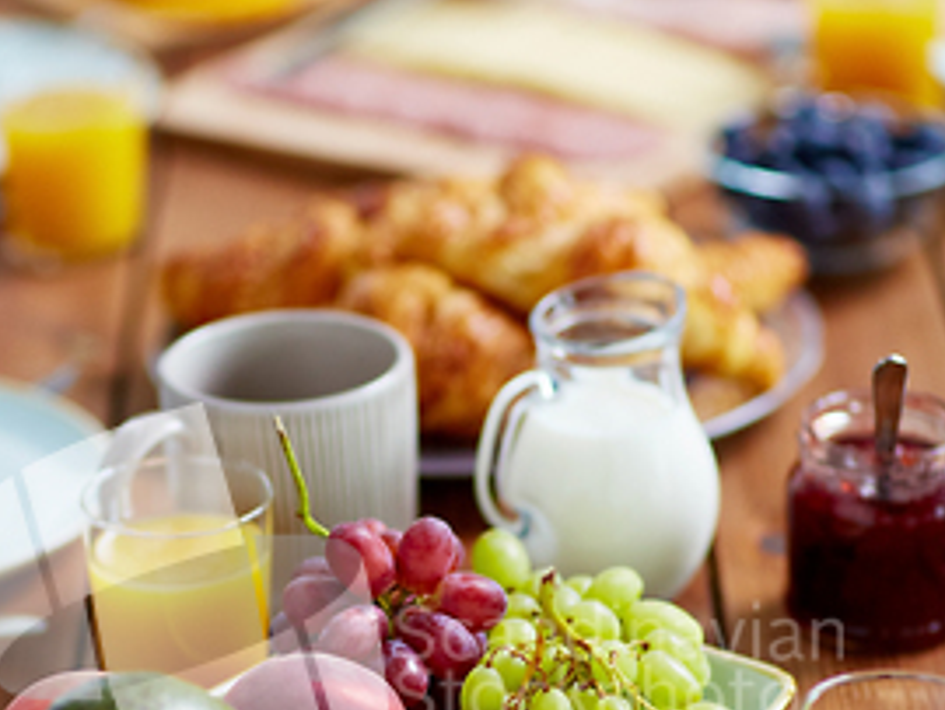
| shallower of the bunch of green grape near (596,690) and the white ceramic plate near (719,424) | The bunch of green grape |
